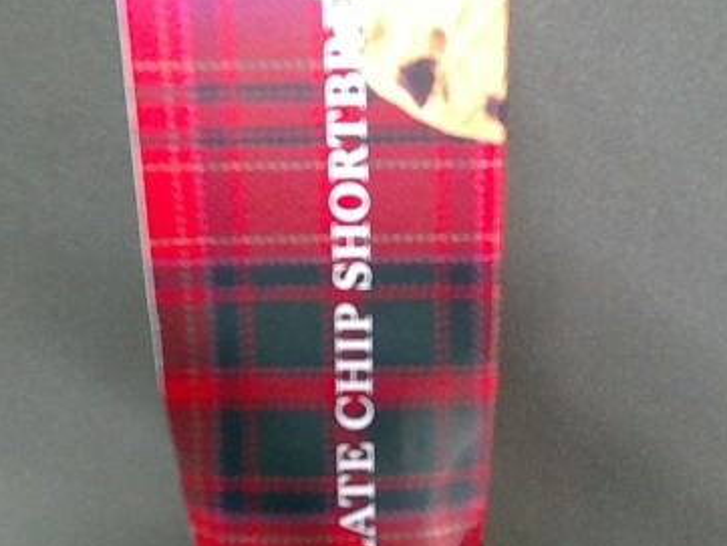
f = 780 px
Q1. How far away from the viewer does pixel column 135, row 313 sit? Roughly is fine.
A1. 7 inches.

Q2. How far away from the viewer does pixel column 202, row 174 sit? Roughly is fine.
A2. 3 inches.

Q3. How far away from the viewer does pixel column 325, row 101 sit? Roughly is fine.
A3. 3 inches.

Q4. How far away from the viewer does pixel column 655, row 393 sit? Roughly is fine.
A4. 7 inches.

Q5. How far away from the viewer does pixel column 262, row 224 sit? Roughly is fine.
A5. 3 inches.

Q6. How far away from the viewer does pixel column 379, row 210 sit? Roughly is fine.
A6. 3 inches.

